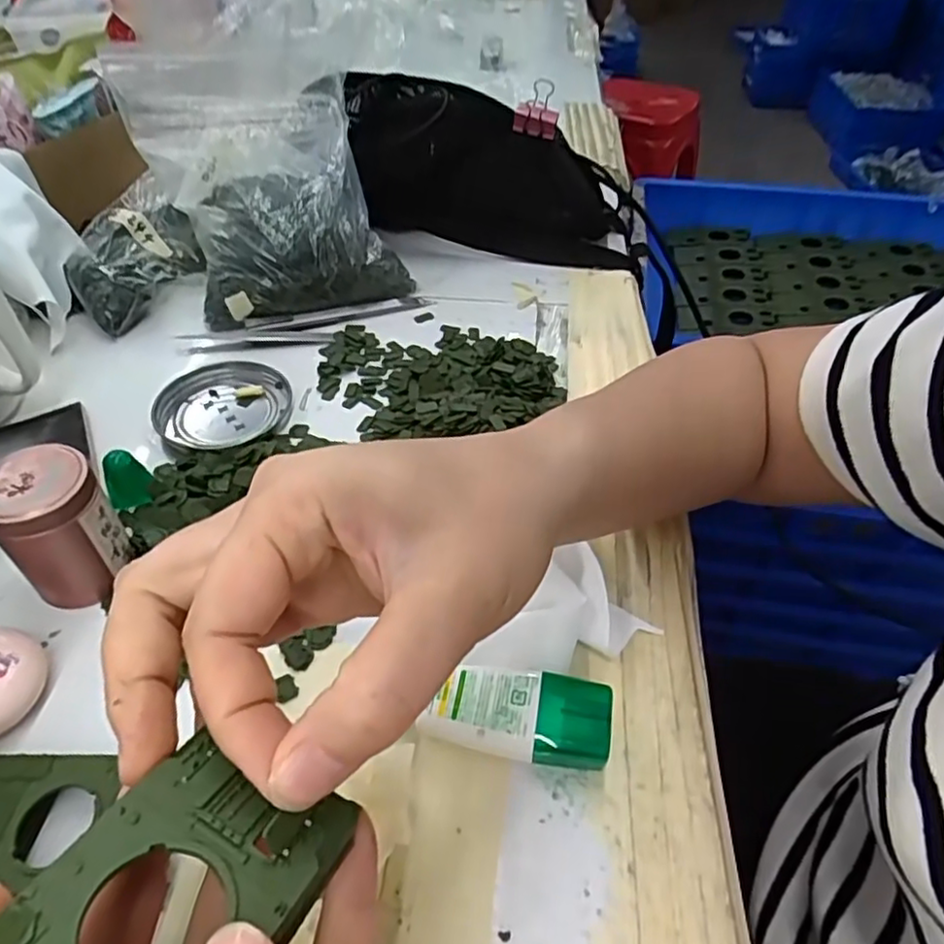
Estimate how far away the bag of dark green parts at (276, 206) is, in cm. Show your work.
Endpoints: (102, 53), (412, 290)
Actual size ≈ 27.7 cm
Size in pixels = √((412 - 102)² + (290 - 53)²) = 390 px
Focal length ≈ 660 px
Depth = focal length × actual size / size in pixels = 660 × 27.7 / 390 = 46.9 cm
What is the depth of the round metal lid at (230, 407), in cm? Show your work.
Endpoints: (151, 421), (291, 391)
Actual size ≈ 8.8 cm
Size in pixels = √((291 - 151)² + (421 - 391)²) = 143 px
Depth = focal length × actual size / size in pixels = 660 × 8.8 / 143 = 40.6 cm
